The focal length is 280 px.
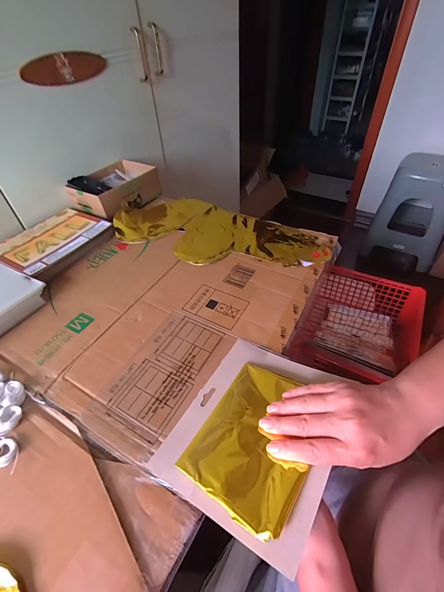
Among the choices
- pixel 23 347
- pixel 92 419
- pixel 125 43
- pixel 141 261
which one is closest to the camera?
pixel 92 419

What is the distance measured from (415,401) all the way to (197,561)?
0.382m

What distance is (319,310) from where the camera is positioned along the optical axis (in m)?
0.984

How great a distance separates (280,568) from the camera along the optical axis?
0.217 metres

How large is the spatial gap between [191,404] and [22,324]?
1.037 ft

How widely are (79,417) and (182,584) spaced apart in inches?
11.18

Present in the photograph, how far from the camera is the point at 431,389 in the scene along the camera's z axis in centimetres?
27.6

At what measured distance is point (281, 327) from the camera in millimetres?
424

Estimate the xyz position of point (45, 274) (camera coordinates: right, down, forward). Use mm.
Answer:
(-319, -38, 510)

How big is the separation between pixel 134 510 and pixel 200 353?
0.185 metres

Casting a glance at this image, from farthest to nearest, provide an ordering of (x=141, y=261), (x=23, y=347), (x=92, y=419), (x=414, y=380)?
(x=141, y=261)
(x=23, y=347)
(x=92, y=419)
(x=414, y=380)

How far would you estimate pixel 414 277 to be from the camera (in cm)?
182.7

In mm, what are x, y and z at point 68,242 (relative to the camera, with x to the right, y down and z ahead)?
(-306, -106, 567)

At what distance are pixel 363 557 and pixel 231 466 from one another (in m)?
0.176

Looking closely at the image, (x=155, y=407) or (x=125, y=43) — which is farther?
(x=125, y=43)

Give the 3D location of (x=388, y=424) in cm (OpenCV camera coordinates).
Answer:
(15.0, 11.6, 25.5)

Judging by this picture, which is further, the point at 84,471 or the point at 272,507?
the point at 84,471

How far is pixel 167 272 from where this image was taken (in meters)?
0.515

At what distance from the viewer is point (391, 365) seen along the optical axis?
69.4 centimetres

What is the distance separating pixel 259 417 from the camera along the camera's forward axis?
314 mm

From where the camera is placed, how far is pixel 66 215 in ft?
2.142

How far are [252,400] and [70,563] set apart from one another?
0.219 m

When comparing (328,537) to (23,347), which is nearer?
(328,537)
